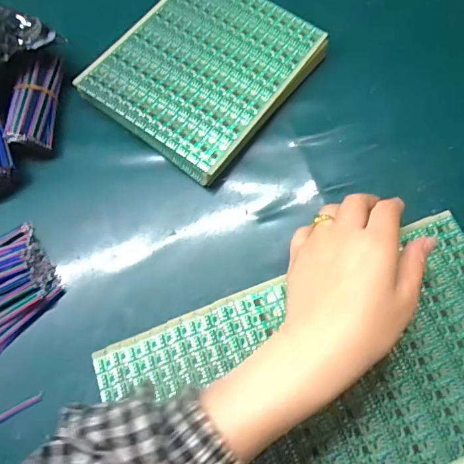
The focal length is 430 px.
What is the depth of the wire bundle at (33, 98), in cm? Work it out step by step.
Endpoints: (47, 53), (33, 151)
True span: about 9.4 cm
Span in the image = sqrt((47 - 33)^2 + (151 - 53)^2) = 99 px
Depth = focal length * true span / span in the image = 430 * 9.4 / 99 = 40.8 cm
